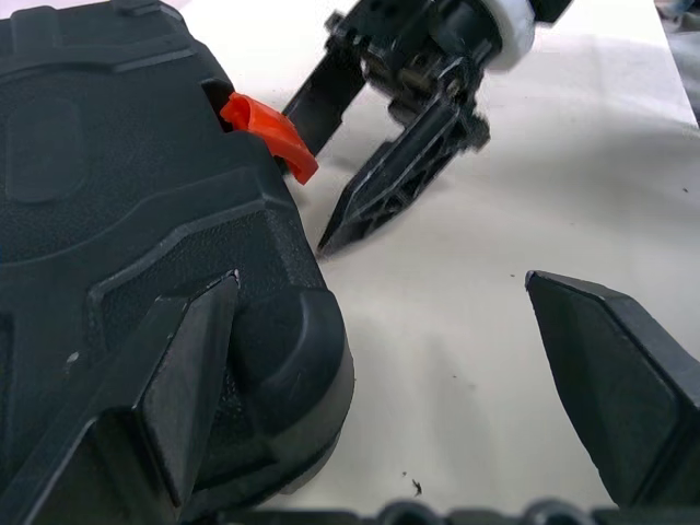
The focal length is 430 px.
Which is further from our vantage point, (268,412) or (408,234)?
(408,234)

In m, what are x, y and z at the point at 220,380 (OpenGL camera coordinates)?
(-0.027, -0.025, -0.090)

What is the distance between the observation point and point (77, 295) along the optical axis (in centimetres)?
10.2

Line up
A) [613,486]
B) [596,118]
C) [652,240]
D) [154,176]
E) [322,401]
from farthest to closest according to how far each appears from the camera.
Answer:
1. [596,118]
2. [652,240]
3. [154,176]
4. [322,401]
5. [613,486]

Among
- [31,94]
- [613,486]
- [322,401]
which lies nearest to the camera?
[613,486]

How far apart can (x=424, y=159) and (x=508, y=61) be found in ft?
0.180

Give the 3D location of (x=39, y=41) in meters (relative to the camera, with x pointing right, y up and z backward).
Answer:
(-0.129, 0.092, -0.178)

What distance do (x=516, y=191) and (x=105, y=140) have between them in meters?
0.175

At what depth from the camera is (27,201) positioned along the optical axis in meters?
0.122

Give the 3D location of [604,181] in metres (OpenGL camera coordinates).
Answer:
(0.128, 0.041, -0.218)

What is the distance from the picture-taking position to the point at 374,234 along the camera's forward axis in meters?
0.190

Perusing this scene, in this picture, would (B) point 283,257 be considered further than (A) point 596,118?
No

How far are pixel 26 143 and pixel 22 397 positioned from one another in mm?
91

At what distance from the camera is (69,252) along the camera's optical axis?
110mm

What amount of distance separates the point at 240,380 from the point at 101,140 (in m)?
0.098

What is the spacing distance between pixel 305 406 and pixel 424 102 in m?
0.127

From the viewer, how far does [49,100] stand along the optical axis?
6.04 inches

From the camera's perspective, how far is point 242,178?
5.02 inches

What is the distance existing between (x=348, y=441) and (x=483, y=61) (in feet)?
0.477

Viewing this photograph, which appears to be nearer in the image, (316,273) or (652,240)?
(316,273)

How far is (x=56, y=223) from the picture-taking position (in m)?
0.117

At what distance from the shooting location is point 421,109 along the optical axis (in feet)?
0.537

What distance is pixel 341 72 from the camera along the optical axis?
7.88 inches
